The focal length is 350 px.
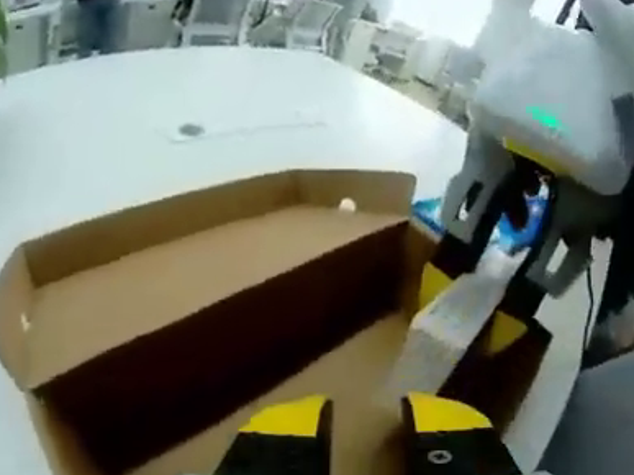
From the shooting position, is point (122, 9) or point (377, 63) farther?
point (377, 63)

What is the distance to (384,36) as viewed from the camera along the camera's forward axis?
4016 millimetres

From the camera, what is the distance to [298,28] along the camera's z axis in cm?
273.8

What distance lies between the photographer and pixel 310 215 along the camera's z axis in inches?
12.85

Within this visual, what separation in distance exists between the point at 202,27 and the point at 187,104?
79.70 inches

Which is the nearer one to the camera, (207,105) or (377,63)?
(207,105)

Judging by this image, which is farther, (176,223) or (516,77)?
(176,223)

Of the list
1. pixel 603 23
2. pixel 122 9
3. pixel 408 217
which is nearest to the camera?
pixel 603 23

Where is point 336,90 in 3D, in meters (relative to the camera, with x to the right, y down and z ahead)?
(0.041, -0.370, 0.819)

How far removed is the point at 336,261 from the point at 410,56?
495.6cm

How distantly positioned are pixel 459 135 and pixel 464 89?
6.291 ft

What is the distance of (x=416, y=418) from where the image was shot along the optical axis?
8.8 centimetres

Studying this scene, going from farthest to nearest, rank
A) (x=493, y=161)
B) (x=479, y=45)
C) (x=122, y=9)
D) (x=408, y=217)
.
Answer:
1. (x=479, y=45)
2. (x=122, y=9)
3. (x=408, y=217)
4. (x=493, y=161)

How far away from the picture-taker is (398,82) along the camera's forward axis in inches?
171.46

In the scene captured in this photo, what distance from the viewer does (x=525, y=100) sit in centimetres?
9.2

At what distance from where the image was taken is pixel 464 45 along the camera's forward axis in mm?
4065

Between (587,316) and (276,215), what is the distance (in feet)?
1.447

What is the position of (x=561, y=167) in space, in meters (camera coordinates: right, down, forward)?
(0.082, -0.025, 0.094)

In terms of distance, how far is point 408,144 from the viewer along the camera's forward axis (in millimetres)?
646

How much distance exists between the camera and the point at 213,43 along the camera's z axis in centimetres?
218.4

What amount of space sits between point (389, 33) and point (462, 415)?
4.884 meters

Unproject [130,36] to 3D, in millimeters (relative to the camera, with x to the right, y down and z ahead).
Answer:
(-1623, -1641, 2220)

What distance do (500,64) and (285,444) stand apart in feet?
0.460
